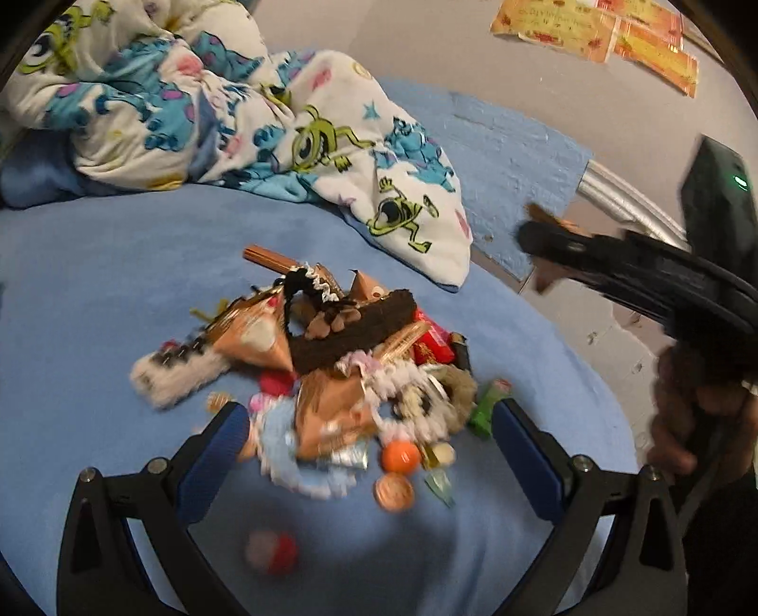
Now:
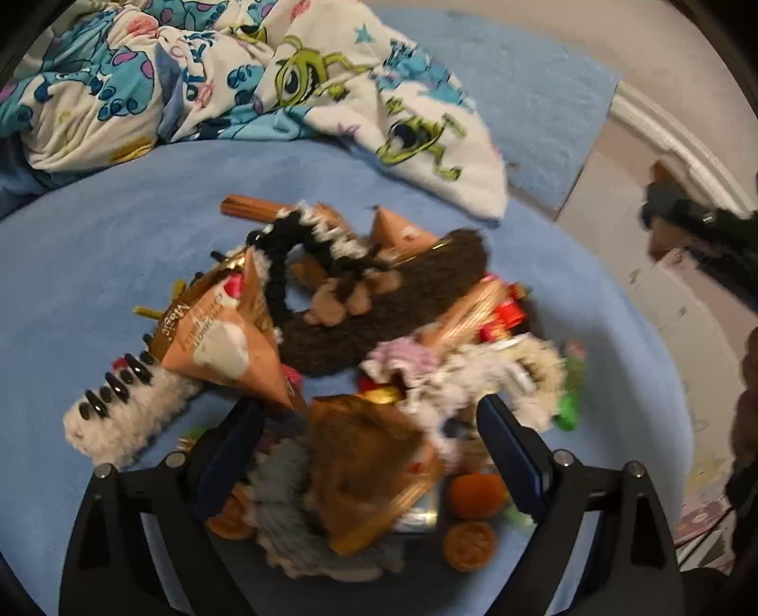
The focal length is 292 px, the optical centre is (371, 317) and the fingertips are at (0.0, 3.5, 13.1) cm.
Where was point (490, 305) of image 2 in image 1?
[418, 336]
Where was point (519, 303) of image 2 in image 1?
[452, 345]
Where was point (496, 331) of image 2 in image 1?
[428, 360]
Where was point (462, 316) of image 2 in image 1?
[399, 342]
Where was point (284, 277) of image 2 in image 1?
[289, 310]
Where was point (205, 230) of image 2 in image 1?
[232, 268]
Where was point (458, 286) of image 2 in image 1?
[398, 321]
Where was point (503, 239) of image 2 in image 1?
[459, 302]
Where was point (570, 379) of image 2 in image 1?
[486, 400]
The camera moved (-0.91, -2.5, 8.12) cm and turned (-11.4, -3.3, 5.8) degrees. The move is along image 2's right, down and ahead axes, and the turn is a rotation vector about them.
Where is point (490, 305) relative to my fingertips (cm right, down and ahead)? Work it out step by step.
Same point in image 1: (418, 336)
Lens distortion: too large to triangulate
Estimated depth ≈ 14.4 cm
Right of the camera ≈ 6.2 cm
Down from the camera ≈ -0.6 cm
Offset = (right, down, depth) - fingertips = (6.2, -0.6, 14.4) - (0.0, 3.5, 13.1) = (6.2, -4.1, 1.3) cm
Between the fingers? no
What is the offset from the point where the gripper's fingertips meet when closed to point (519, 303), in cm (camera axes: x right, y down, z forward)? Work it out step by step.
Same point in image 1: (452, 345)
Lens distortion: too large to triangulate
Estimated depth ≈ 18.3 cm
Right of the camera ≈ 10.2 cm
Down from the camera ≈ -1.0 cm
Offset = (right, down, depth) - fingertips = (10.2, -1.0, 18.3) - (0.0, 3.5, 13.1) = (10.2, -4.5, 5.2) cm
Between the fingers? no
